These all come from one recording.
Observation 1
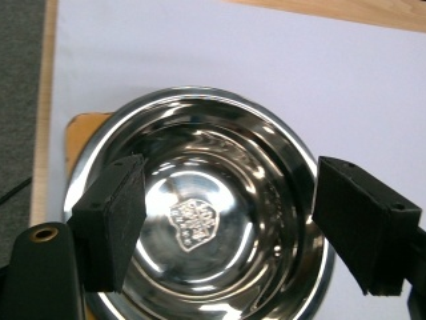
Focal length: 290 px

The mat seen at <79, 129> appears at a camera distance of 18.3 cm.
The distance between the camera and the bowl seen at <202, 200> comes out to 18.8 cm.
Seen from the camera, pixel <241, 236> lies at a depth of 18.5 cm.
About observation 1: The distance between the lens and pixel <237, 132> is 17.4 cm.
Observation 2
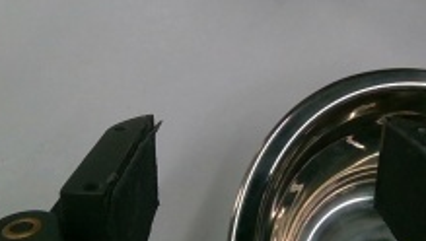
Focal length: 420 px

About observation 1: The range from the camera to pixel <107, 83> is 20.8 cm.
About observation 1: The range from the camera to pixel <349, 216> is 8.3 cm.
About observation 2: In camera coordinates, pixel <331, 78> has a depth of 19.5 cm.
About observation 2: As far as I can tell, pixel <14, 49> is 18.3 cm from the camera.
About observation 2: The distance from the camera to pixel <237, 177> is 17.0 cm.
